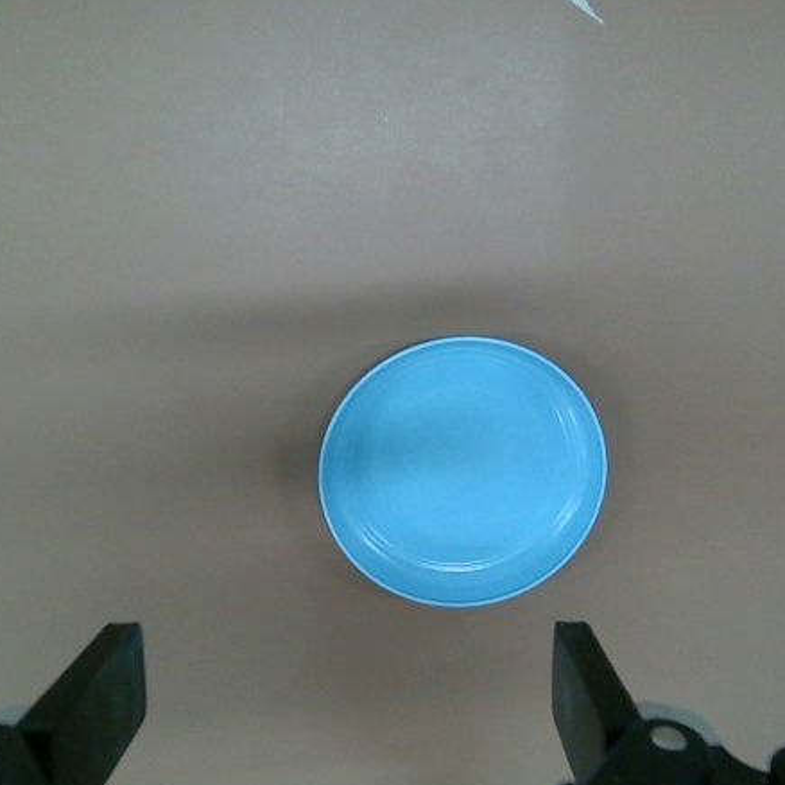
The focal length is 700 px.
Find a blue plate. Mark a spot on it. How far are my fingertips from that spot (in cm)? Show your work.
Where the fingertips would meet: pixel (350, 637), depth ≈ 16.4 cm
Blue plate: pixel (463, 474), depth ≈ 49.4 cm
Ahead = object depth - fingertip depth = 49.4 - 16.4 = 33.0 cm
Right of the fingertips ≈ 5.9 cm
Down from the fingertips ≈ 0.8 cm
Straight-line distance = sqrt(ahead^2 + right^2 + down^2) = sqrt(33.0^2 + 5.9^2 + 0.8^2) = 33.5 cm
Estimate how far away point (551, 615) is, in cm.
53.1
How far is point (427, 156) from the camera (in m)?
0.45
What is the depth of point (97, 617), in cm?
51.5
